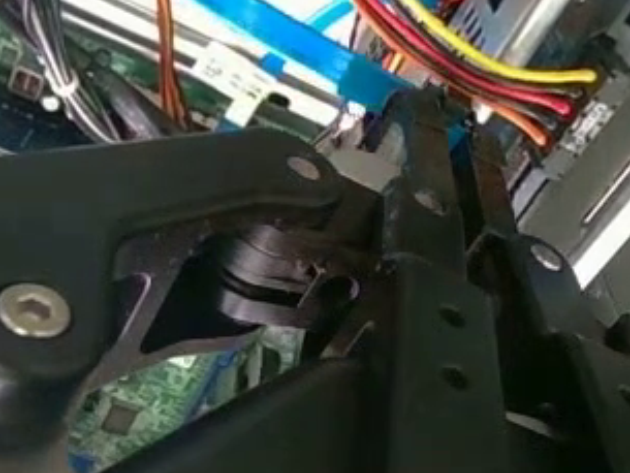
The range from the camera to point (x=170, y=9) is 27.2 centimeters.
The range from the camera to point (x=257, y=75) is 25.8 centimeters.
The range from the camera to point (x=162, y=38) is 27.1 centimeters.
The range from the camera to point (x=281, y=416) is 7.8 centimeters.
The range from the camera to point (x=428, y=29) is 15.4 centimeters.
